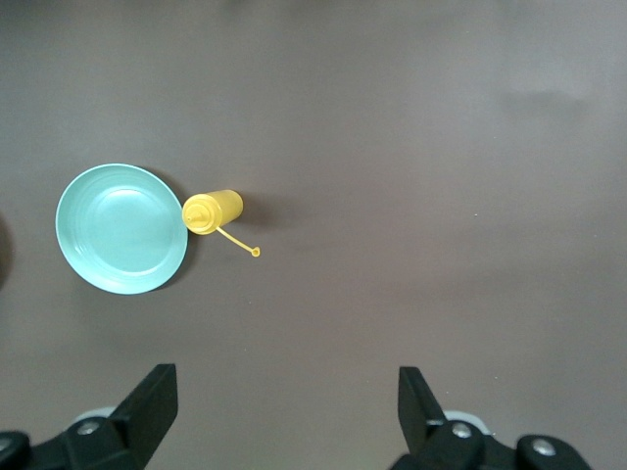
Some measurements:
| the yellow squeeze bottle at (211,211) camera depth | 434 mm |
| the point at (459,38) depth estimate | 536 mm |
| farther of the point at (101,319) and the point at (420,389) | the point at (101,319) |
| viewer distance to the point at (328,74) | 546 mm |
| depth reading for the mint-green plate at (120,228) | 584 mm |
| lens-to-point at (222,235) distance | 589 mm |
